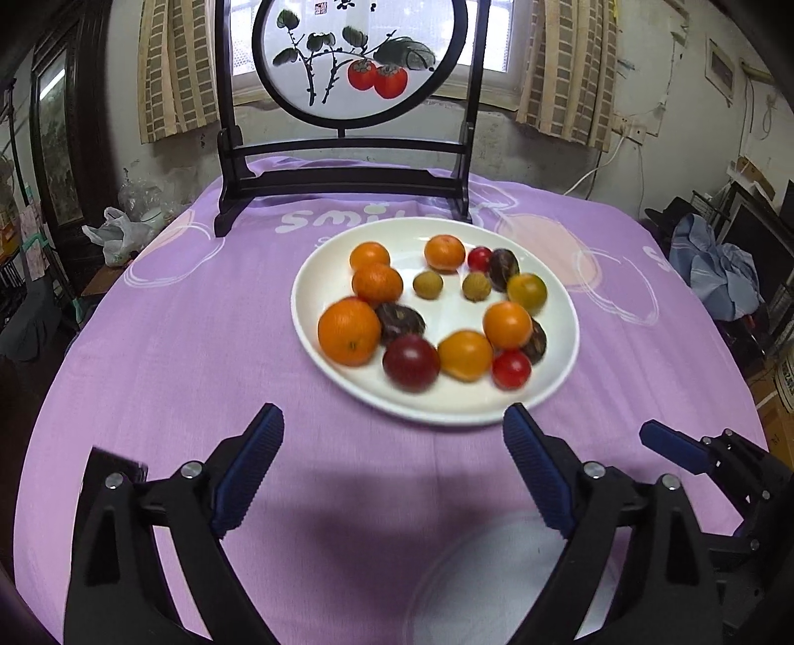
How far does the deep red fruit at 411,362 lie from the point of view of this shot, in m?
0.196m.

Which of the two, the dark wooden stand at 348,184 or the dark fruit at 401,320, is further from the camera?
The dark wooden stand.

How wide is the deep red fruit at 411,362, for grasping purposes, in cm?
3.9cm.

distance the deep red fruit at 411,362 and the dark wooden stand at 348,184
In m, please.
0.314m.

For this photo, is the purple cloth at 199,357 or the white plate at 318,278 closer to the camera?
The purple cloth.

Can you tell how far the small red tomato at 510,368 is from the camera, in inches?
8.0in.

